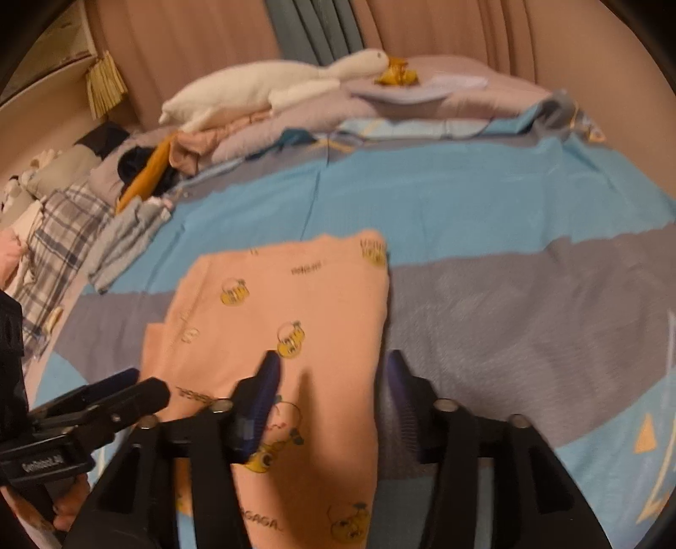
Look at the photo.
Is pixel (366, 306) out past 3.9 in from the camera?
yes
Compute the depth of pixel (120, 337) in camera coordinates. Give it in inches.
I'd estimate 10.5 in.
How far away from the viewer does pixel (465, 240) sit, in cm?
Maybe 21.7 cm.
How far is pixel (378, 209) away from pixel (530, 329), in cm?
Roughly 19.8 cm in a straight line.
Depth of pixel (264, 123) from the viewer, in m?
0.536 m or so.
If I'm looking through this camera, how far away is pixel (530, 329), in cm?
Depth: 14.6 cm.
